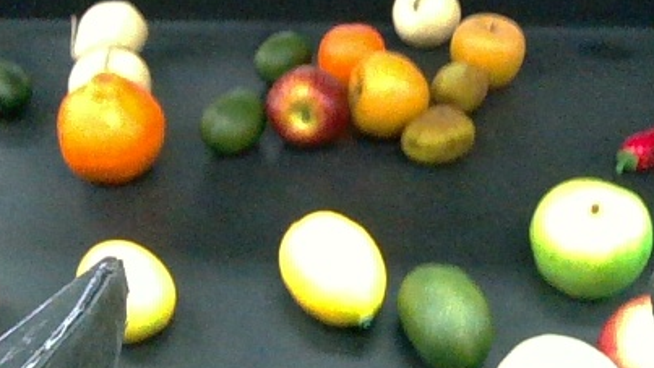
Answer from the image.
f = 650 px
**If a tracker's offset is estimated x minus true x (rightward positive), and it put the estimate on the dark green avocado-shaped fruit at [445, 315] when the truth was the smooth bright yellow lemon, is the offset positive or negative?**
positive

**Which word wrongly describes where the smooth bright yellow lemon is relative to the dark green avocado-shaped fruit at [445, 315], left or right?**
right

